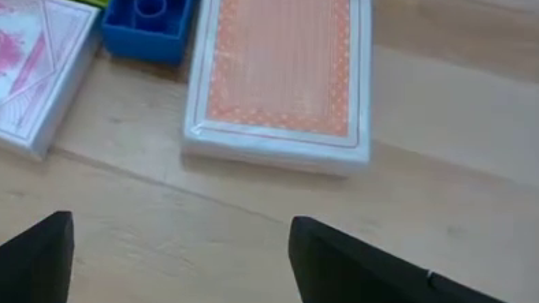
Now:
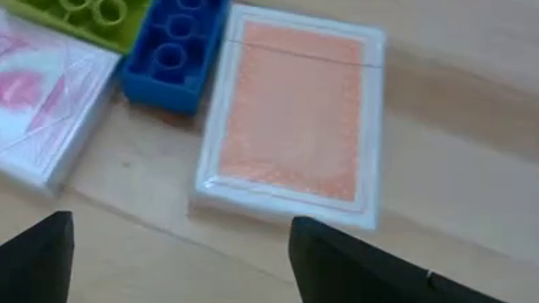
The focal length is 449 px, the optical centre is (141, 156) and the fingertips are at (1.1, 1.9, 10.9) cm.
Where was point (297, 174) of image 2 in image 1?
[288, 113]
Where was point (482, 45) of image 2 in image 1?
out of view
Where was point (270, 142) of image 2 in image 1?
[258, 83]
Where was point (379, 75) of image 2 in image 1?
[367, 5]
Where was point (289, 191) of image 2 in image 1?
[280, 131]
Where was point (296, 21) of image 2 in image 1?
out of view
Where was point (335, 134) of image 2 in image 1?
[324, 70]
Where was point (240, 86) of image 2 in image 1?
[223, 29]
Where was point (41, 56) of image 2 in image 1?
[18, 17]
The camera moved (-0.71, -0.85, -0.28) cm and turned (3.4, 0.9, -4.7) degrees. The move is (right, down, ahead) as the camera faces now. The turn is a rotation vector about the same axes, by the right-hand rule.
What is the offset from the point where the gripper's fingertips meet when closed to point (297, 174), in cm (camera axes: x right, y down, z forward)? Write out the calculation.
Same point in image 1: (288, 113)
Lens distortion: small
Corrected for the turn = (288, 113) rotated by (-3.4, -0.9, 4.7) degrees = (282, 152)
Parallax in y = 152 - 174 = -22 px
Pixels from centre = 152 - 156 = -4 px
Depth = (focal length * move down - pixels from centre * move ahead) / parallax = (449 * (-0.85) - (-4) * (-0.28)) / (-22) = (-381.65 - 1.12) / (-22) = -382.77 / (-22) = 17.4 cm
Right of the camera = (x - centre x) * depth / focal length = (297 - 141) * 17.4 / 449 = 6.0 cm
Down from the camera = (y - centre y) * depth / focal length = (174 - 156) * 17.4 / 449 = 0.7 cm
Offset = (right, down, depth) - fingertips = (6.0, 0.7, 17.4) - (1.1, 1.9, 10.9) = (4.9, -1.2, 6.5) cm
Would closing now pinch that exact spot? no
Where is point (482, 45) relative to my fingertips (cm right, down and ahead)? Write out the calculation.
Same point in image 1: out of view, so can't triangulate
Depth by eye: about 21.0 cm
Right of the camera: about 16.1 cm
Down from the camera: about -5.2 cm
Offset = (right, down, depth) - fingertips = (16.1, -5.2, 21.0) - (1.1, 1.9, 10.9) = (15.0, -7.1, 10.1) cm
Would closing now pinch that exact spot? no
